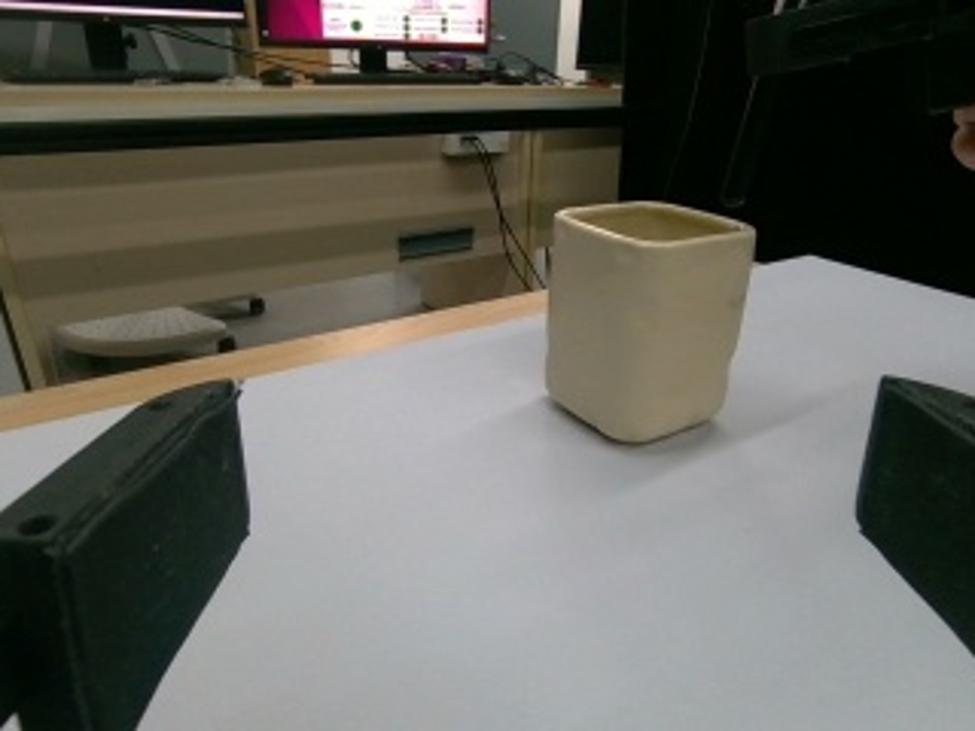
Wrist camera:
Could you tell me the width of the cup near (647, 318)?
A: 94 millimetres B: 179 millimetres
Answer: A
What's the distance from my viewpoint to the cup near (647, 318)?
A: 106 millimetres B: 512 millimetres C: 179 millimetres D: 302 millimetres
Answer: D
